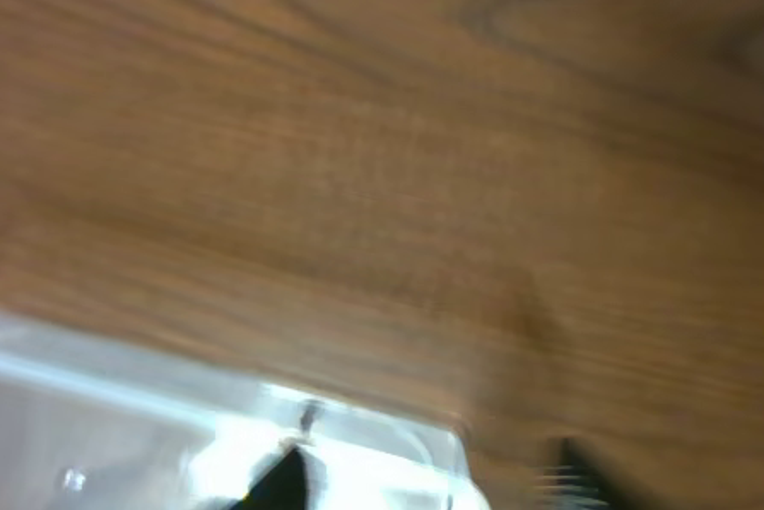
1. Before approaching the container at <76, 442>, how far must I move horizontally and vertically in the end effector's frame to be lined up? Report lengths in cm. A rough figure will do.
Left by 20 centimeters, then down by 14 centimeters
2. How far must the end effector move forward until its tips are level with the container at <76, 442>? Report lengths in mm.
170 millimeters
